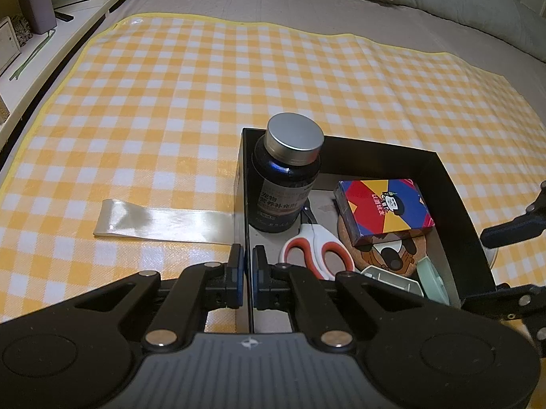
Prompt: With 12 o'clock as straight ahead, which is closer to the direction of the yellow checked cloth at (146,119) for a viewer at the camera looking where it looks: 9 o'clock or 3 o'clock?
Response: 9 o'clock.

Prompt: A person stands in front of the camera, facing it. Which of their hands, right or left, is nearer to the black box at (453,248)?
Response: Left.

Prompt: With the camera turning rightward, would whatever is at the centre of the current view leave the shot earlier or later than the black box at (453,248)?
Response: Earlier.

Prompt: Say someone nudges the yellow checked cloth at (146,119) straight toward the middle of the picture. Would it slide right or left?
Response: Right.

